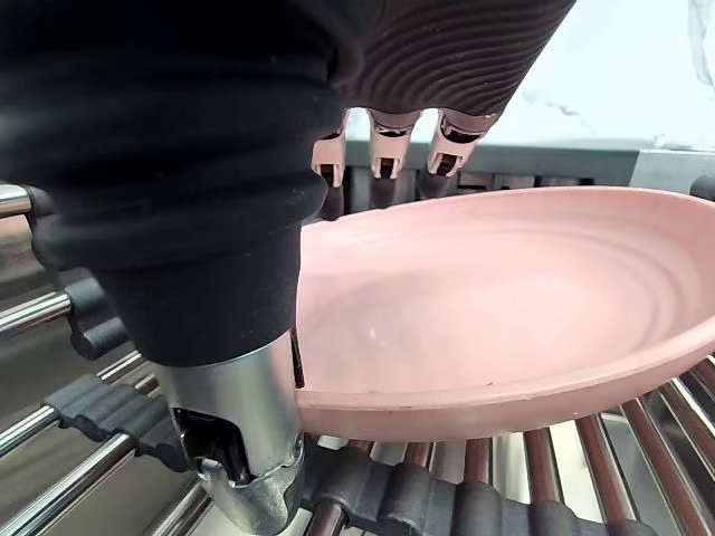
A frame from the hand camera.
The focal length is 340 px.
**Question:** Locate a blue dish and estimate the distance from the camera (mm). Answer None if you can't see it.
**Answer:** None

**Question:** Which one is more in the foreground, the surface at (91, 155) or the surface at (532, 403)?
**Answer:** The surface at (91, 155)

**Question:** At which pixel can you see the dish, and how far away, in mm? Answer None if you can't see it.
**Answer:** (502, 290), 177 mm

